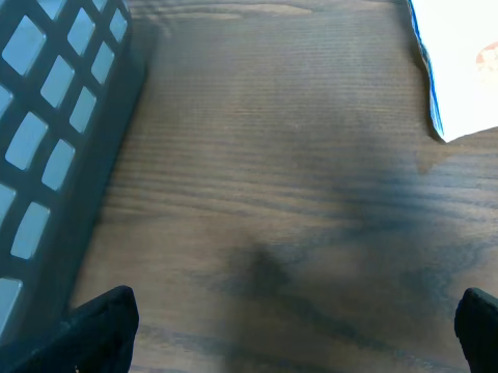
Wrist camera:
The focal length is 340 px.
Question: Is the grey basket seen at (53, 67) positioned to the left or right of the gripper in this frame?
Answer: left

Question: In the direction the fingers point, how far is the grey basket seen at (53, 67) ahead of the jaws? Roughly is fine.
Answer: 4 inches

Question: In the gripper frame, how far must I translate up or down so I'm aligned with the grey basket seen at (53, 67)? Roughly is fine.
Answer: up: 2 inches

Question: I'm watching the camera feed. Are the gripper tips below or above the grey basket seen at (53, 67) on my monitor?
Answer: below

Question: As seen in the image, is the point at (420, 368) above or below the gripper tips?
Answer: below

